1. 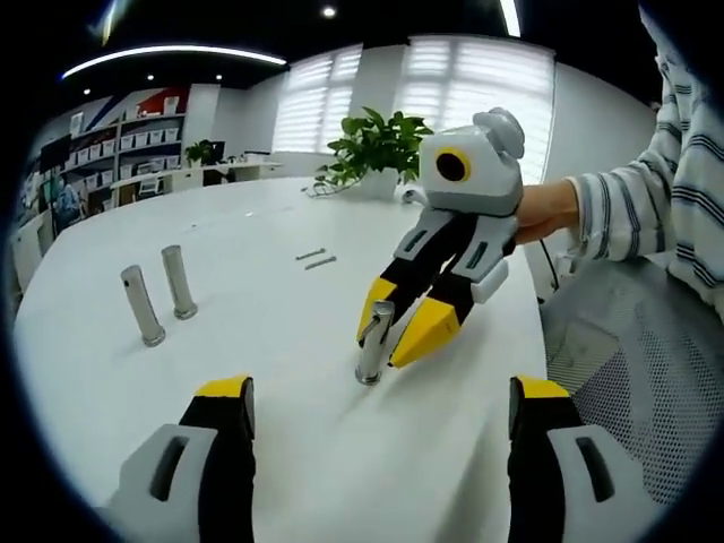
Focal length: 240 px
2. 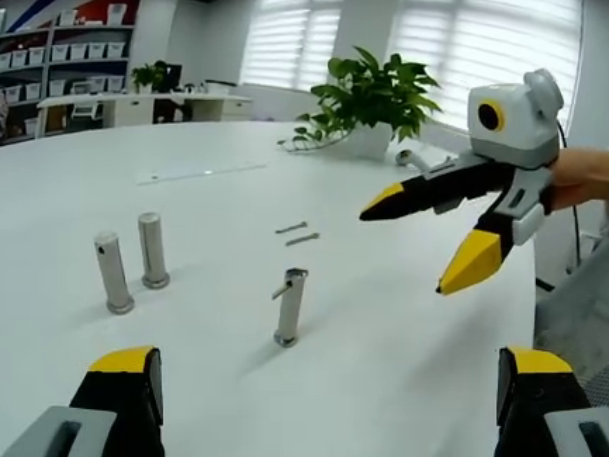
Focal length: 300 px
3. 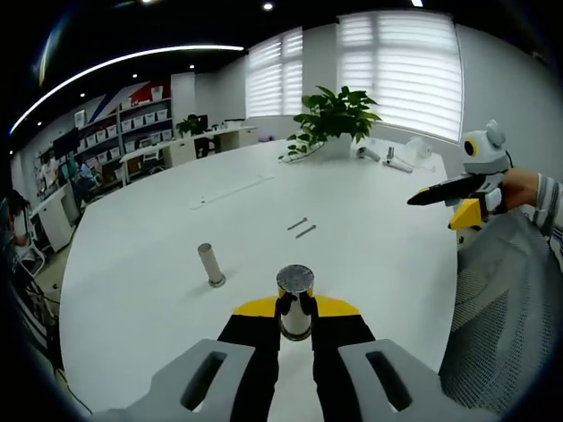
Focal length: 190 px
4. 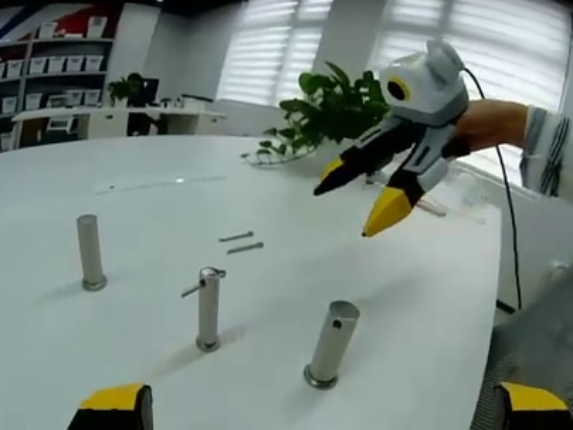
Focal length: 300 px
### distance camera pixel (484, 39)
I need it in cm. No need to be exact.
179

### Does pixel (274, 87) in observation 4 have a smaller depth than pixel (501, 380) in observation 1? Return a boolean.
false

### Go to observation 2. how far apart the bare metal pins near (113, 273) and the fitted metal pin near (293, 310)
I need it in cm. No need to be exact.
14

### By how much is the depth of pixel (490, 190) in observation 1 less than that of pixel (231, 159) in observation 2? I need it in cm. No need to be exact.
50

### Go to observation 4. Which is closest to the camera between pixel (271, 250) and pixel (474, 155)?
pixel (271, 250)

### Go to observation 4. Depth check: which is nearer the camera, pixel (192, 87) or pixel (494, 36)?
pixel (494, 36)

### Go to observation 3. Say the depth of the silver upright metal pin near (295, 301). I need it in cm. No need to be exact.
9

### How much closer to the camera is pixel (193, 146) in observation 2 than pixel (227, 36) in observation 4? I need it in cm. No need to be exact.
332

